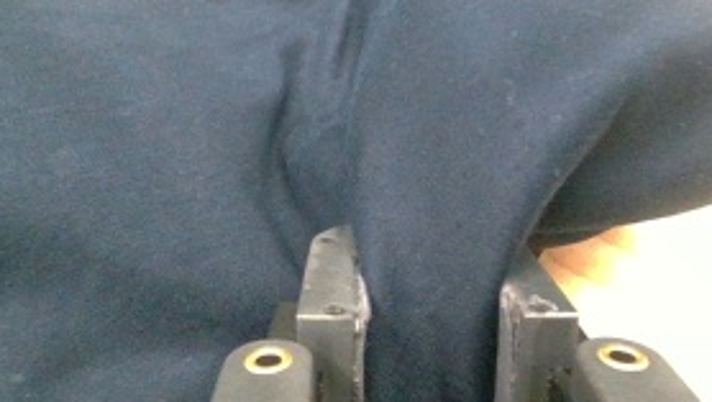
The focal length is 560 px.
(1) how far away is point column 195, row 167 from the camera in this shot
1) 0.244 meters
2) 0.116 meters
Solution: 2) 0.116 meters
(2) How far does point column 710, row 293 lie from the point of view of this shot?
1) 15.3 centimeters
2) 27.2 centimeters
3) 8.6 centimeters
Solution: 1) 15.3 centimeters
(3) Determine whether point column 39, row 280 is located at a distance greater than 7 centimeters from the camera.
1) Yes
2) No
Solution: 1) Yes
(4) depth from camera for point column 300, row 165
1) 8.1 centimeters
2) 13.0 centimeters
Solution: 2) 13.0 centimeters
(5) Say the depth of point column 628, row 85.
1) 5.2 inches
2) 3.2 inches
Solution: 2) 3.2 inches
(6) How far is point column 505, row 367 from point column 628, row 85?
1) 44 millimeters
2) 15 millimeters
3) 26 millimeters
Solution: 1) 44 millimeters
